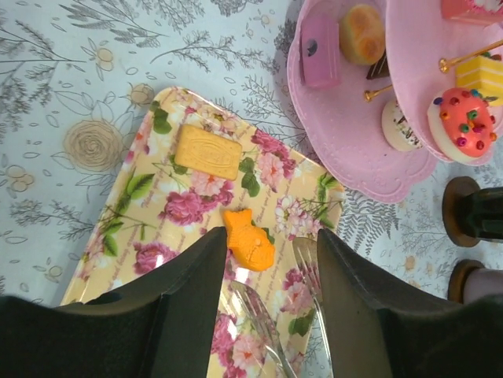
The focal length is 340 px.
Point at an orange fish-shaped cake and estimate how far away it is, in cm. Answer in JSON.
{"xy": [249, 243], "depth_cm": 29.0}
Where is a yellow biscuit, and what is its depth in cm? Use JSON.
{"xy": [207, 153], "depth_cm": 28.6}
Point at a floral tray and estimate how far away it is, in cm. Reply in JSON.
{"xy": [168, 200], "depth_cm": 27.3}
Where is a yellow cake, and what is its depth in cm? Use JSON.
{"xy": [485, 75], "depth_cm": 31.4}
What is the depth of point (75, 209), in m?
0.240
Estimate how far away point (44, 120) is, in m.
0.233
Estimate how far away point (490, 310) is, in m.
0.035
